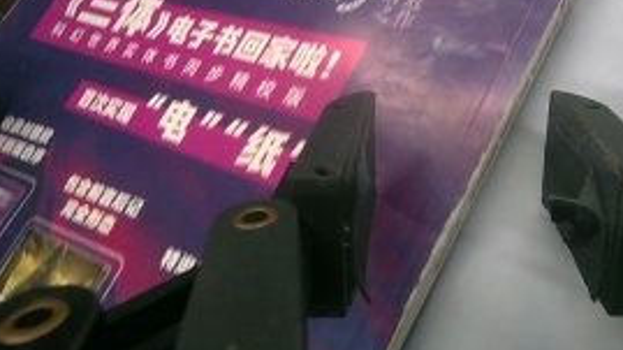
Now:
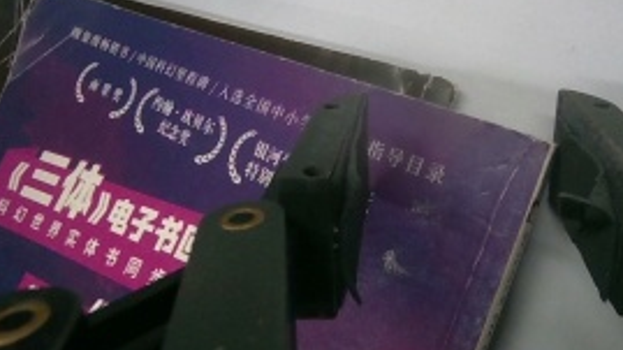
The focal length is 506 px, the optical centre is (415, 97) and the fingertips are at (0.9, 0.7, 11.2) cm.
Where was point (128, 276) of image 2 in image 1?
[186, 74]
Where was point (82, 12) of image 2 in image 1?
out of view
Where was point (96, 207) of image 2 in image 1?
[155, 24]
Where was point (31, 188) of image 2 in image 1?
[88, 14]
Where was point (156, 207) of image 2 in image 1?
[216, 19]
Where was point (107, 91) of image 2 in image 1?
out of view
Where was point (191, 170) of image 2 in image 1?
out of view
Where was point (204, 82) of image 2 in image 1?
out of view
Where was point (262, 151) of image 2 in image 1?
out of view
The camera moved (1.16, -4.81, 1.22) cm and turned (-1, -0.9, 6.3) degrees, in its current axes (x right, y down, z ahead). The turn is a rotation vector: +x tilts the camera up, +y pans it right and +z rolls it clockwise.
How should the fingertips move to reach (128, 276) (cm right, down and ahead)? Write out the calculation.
Match in image 1: (186, 74)
Lens distortion: small
With the camera's turn undone = (186, 74) rotated by (1, 0.9, -6.3) degrees = (194, 90)
Shift in y = 90 - 276 = -186 px
Pixels from centre = 90 - 97 = -7 px
Depth = (focal length × move down - pixels from centre × move ahead) / shift = (506 × (-4.81) - (-7) × 1.22) / (-186) = (-2433.86 - (-8.54)) / (-186) = -2425.32 / (-186) = 13.0 cm
Right of the camera ≈ -7.5 cm
Down from the camera ≈ 4.7 cm
Offset = (right, down, depth) - fingertips = (-7.5, 4.7, 13.0) - (0.9, 0.7, 11.2) = (-8.4, 4.0, 1.8) cm
Between the fingers? no
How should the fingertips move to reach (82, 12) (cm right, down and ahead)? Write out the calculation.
Match in image 1: out of view, so can't triangulate
Depth ≈ 17.8 cm
Right of the camera ≈ -11.9 cm
Down from the camera ≈ -3.0 cm
Offset = (right, down, depth) - fingertips = (-11.9, -3.0, 17.8) - (0.9, 0.7, 11.2) = (-12.8, -3.7, 6.6) cm
Between the fingers? no
